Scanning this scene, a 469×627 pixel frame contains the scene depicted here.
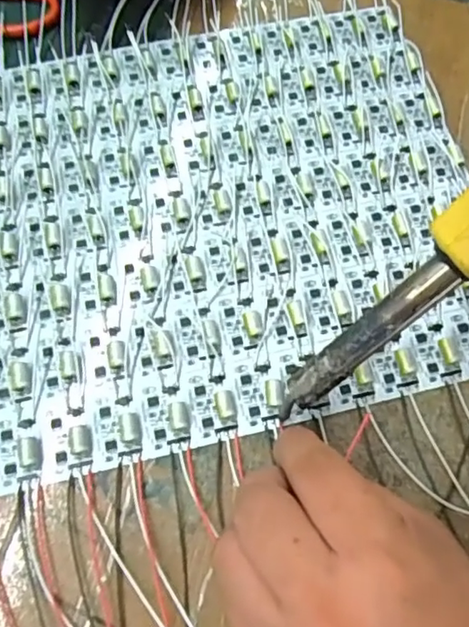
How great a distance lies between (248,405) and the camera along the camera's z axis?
268mm

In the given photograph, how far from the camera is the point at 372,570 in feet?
0.572

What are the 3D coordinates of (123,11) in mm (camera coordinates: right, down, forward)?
(-71, -193, 349)

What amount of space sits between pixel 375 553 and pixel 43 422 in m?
0.160

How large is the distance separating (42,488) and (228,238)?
0.149m

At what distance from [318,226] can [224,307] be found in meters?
0.069

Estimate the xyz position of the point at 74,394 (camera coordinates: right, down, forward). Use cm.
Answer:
(-7.5, 3.8, 26.9)

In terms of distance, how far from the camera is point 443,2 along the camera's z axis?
358 mm

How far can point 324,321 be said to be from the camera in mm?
281

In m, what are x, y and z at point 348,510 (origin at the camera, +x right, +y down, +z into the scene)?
(0.038, 0.066, 0.190)

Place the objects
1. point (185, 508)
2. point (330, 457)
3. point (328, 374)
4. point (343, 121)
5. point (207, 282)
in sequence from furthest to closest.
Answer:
1. point (343, 121)
2. point (207, 282)
3. point (185, 508)
4. point (328, 374)
5. point (330, 457)

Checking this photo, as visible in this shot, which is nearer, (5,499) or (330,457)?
(330,457)

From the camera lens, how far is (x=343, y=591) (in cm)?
17.5

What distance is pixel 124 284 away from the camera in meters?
0.288

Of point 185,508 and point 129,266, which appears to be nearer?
point 185,508

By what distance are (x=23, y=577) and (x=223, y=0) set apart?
340 millimetres

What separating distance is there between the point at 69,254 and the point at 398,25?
243 mm

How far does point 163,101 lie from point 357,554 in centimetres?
26.2

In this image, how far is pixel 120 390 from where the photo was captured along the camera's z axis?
27.0 centimetres

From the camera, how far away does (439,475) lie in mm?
258

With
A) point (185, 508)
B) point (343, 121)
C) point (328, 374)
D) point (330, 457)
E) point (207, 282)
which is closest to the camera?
point (330, 457)

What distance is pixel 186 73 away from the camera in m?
0.333

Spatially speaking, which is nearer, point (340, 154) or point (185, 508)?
point (185, 508)
